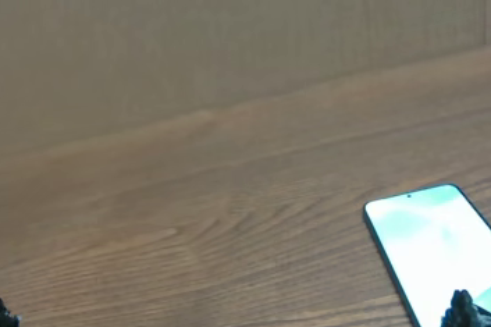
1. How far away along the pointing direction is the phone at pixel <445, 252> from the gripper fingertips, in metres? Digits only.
0.173
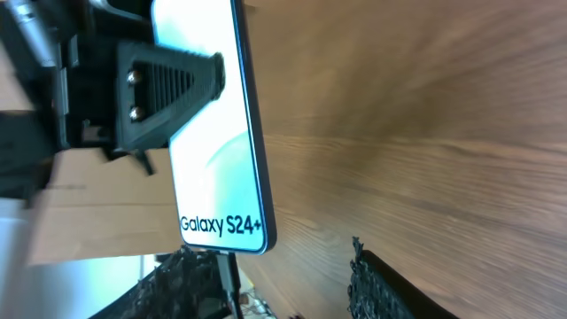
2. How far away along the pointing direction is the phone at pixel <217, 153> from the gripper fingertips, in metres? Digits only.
0.064
